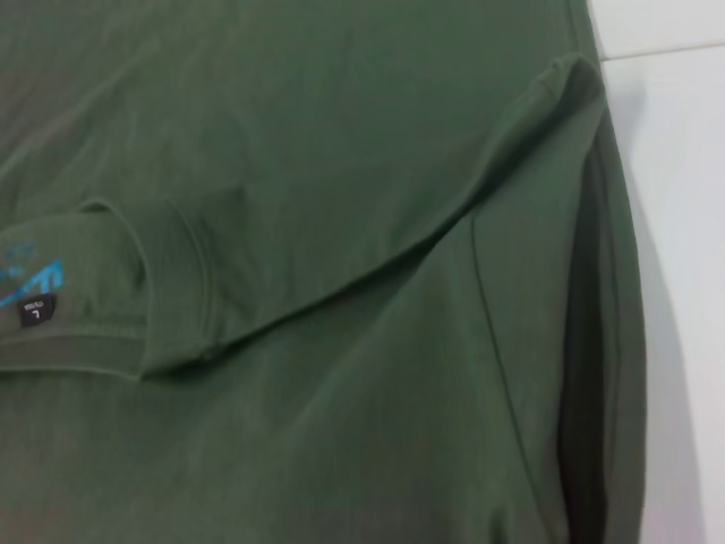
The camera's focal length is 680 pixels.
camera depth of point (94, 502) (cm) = 25.7
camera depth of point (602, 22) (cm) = 31.1
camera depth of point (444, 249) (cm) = 25.9
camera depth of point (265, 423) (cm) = 25.2
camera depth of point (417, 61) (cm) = 33.1
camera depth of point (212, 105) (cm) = 36.0
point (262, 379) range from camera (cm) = 26.3
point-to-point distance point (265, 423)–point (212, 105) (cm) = 18.4
